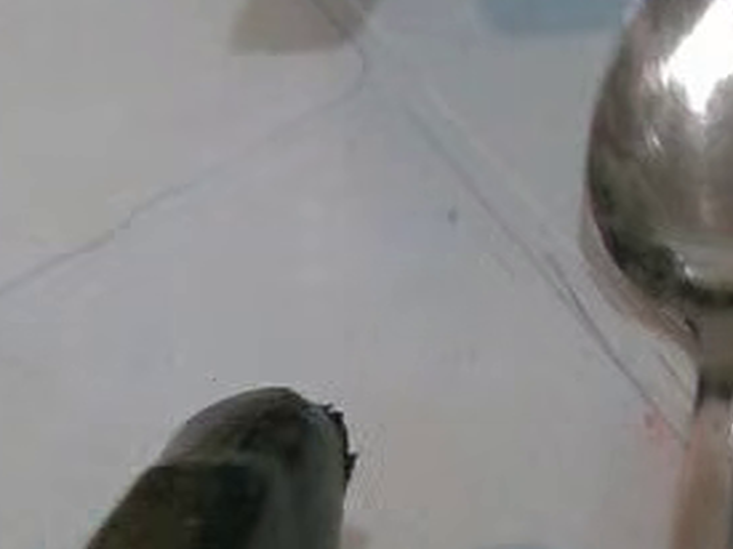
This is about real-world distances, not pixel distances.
range point (211, 345) to point (454, 121)	5.1 cm
estimated depth of point (371, 57)	18.8 cm
which farther point (57, 57) vs point (499, 411)	point (57, 57)
